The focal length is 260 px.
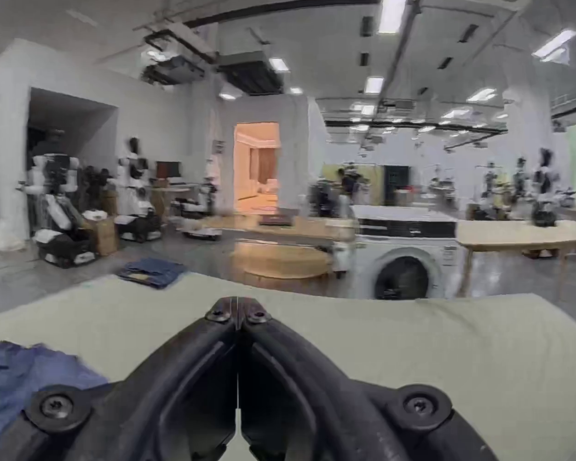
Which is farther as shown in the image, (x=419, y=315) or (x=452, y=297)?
(x=452, y=297)

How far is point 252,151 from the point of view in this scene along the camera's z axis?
6745 millimetres

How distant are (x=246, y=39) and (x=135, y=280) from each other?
7.534 metres

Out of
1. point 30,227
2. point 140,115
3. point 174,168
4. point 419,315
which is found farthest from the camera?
point 174,168

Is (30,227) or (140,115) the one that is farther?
(140,115)

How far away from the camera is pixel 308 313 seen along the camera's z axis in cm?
93.5

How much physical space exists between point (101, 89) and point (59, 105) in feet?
2.913

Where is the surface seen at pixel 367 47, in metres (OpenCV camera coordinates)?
(2.689, -5.328, 6.432)

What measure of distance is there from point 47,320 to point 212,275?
205.2cm

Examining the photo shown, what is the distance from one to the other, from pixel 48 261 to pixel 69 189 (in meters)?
0.909

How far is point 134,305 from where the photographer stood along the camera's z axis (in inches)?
31.15

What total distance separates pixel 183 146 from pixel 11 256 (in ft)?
15.716

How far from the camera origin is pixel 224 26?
5.271 metres

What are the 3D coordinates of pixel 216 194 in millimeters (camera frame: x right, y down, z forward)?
(-1114, -551, 3923)

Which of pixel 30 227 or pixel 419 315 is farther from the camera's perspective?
pixel 30 227

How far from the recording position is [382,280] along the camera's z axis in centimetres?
142.8

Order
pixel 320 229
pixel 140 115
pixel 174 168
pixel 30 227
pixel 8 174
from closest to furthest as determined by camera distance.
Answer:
pixel 320 229 → pixel 8 174 → pixel 30 227 → pixel 140 115 → pixel 174 168

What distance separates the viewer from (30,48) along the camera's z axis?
1.780 meters

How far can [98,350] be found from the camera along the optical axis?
525mm

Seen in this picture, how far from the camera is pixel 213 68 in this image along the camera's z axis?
199.62 inches

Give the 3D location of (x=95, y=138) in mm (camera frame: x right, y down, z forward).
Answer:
(-3844, -1761, 4022)

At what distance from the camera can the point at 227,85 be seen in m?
6.007

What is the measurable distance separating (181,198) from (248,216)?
273.4 centimetres
